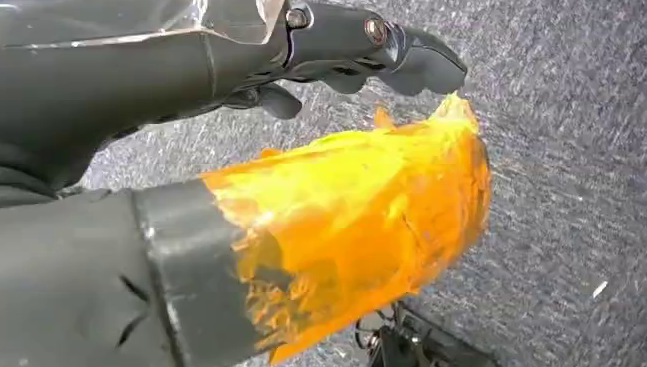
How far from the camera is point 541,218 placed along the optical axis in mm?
514

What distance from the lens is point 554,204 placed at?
50.8cm

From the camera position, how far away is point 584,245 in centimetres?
48.5

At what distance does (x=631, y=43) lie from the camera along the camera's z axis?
48.5cm

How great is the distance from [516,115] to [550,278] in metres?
0.213

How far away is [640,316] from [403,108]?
397 mm

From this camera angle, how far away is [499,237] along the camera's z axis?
538mm

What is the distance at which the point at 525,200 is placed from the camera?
1.728 feet

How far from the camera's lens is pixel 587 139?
49.8cm

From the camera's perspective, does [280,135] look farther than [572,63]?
Yes

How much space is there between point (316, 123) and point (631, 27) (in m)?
0.448

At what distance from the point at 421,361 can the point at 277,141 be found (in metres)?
0.422

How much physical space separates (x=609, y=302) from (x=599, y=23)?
339 mm

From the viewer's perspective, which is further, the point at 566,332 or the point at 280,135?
the point at 280,135

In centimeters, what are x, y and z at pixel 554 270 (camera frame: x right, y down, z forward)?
(28.3, 10.6, 49.8)

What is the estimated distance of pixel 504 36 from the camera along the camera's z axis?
56.8 centimetres

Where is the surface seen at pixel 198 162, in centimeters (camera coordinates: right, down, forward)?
(-24.1, -4.0, 85.7)

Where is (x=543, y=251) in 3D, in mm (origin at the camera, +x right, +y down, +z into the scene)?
(273, 84, 508)

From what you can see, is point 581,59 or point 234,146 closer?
point 581,59

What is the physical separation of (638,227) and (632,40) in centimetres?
22.3

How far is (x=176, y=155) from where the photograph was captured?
35.16 inches
